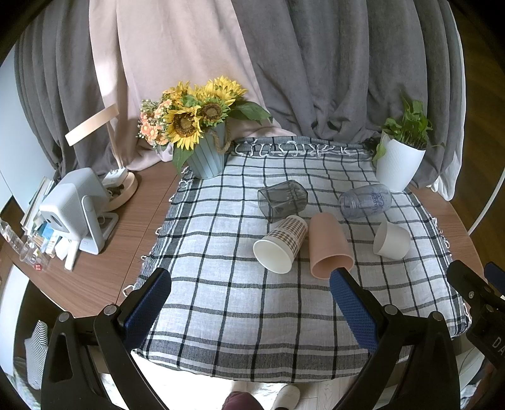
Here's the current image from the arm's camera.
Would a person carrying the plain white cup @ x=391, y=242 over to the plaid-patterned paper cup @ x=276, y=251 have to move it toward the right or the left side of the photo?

left

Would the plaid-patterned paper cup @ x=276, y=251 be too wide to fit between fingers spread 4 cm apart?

yep

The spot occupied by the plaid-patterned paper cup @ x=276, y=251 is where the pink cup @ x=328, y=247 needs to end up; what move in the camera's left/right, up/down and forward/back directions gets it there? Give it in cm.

left 8.0 cm / down 0.7 cm / forward 1.7 cm

